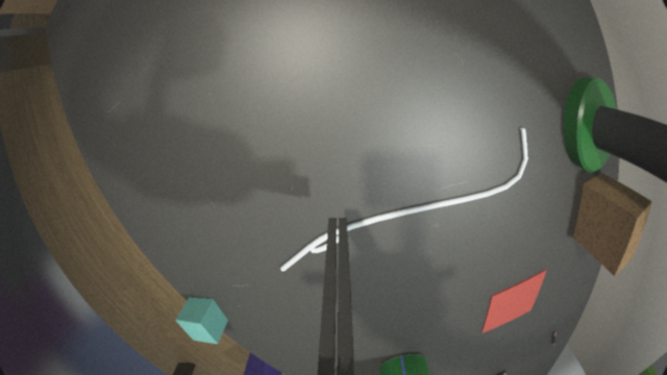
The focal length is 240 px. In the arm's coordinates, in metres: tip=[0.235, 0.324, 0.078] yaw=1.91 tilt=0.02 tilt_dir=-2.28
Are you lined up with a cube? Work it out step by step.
Cube: pixel (202, 320)
Spot straight below the gripper: (338, 194)
Offset right in the image ≈ -0.134 m
Offset up in the image ≈ -0.127 m
Image right, in the arm's axes = (cos(yaw), sin(yaw)) = (cos(1.91), sin(1.91)) = (-0.333, 0.943)
Image up, in the arm's axes = (-sin(yaw), cos(yaw)) = (-0.943, -0.333)
Move = offset right · image right + offset up · image up = -0.134 · (-0.333, 0.943) + (-0.127) · (-0.943, -0.333) = (0.164, -0.084) m
New position = tip + move = (0.235, 0.324) + (0.164, -0.084) = (0.399, 0.240) m
Distance to move = √(0.164² + (-0.084)²) = 0.184 m
Lined up (within 0.02 m)? 0.184 ≥ 0.02, so no
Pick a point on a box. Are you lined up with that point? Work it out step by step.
Box: pixel (592, 216)
Spot straight below the gripper: (338, 194)
Offset right in the image ≈ 0.272 m
Offset up in the image ≈ -0.014 m
Image right, in the arm's axes = (cos(yaw), sin(yaw)) = (cos(1.91), sin(1.91)) = (-0.333, 0.943)
Image up, in the arm's axes = (-sin(yaw), cos(yaw)) = (-0.943, -0.333)
Move = offset right · image right + offset up · image up = 0.272 · (-0.333, 0.943) + (-0.014) · (-0.943, -0.333) = (-0.077, 0.261) m
New position = tip + move = (0.235, 0.324) + (-0.077, 0.261) = (0.158, 0.585) m
Distance to move = √((-0.077)² + 0.261²) = 0.272 m
Lined up (within 0.02 m)? 0.272 ≥ 0.02, so no
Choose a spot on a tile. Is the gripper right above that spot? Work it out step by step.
Tile: pixel (513, 301)
Spot straight below the gripper: (338, 194)
Offset right in the image ≈ 0.219 m
Offset up in the image ≈ -0.143 m
Image right, in the arm's axes = (cos(yaw), sin(yaw)) = (cos(1.91), sin(1.91)) = (-0.333, 0.943)
Image up, in the arm's axes = (-sin(yaw), cos(yaw)) = (-0.943, -0.333)
Move = offset right · image right + offset up · image up = 0.219 · (-0.333, 0.943) + (-0.143) · (-0.943, -0.333) = (0.062, 0.254) m
New position = tip + move = (0.235, 0.324) + (0.062, 0.254) = (0.297, 0.578) m
Distance to move = √(0.062² + 0.254²) = 0.261 m
Lined up (within 0.02 m)? 0.261 ≥ 0.02, so no
